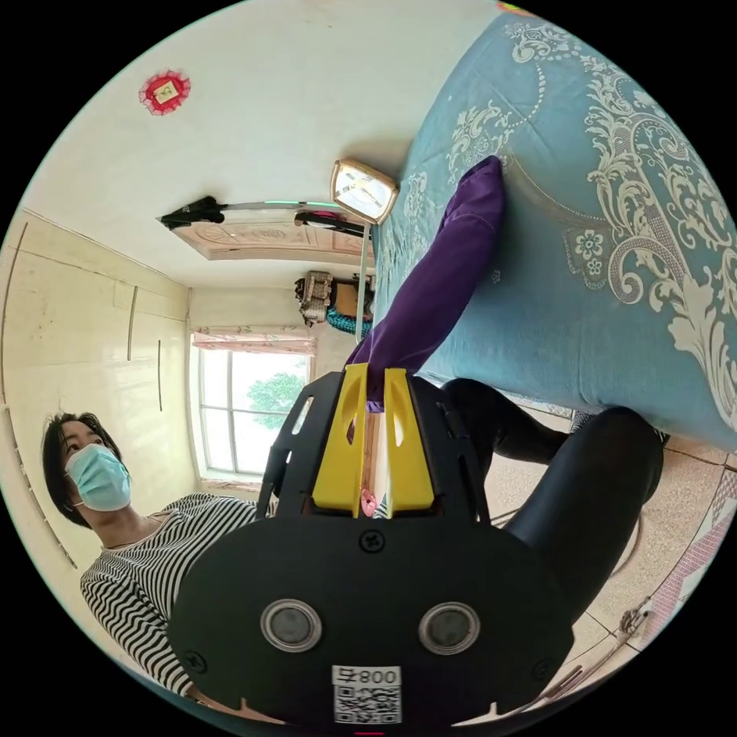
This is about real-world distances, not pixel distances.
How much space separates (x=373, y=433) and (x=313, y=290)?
1.878 meters

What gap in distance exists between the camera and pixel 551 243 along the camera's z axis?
0.488 ft

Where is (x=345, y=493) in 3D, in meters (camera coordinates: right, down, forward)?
(-0.007, 0.038, 0.061)

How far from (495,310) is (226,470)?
393.7 centimetres

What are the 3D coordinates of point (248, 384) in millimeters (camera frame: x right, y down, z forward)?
(-1630, 204, 2718)

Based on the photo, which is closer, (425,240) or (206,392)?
(425,240)

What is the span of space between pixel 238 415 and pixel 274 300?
5.480 ft

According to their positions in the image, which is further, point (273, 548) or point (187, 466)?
point (187, 466)

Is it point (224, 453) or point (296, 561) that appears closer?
point (296, 561)

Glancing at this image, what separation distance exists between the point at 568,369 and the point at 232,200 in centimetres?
145.4

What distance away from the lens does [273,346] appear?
2.498m

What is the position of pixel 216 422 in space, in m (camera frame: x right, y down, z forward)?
(-2.264, 0.786, 2.770)

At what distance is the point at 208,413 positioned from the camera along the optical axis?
9.001ft

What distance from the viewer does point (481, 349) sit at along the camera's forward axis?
275 millimetres

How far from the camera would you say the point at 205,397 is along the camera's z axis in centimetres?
271.6

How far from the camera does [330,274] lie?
6.239ft

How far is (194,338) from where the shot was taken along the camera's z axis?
2.350 meters

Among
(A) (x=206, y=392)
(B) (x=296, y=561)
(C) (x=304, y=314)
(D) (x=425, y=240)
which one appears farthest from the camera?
(A) (x=206, y=392)

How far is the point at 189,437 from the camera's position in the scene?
257.7cm

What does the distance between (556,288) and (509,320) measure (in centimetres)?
7.3

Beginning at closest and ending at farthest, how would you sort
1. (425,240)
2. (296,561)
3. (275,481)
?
(296,561) → (275,481) → (425,240)

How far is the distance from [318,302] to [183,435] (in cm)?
276.8

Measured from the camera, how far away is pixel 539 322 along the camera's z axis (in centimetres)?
17.5
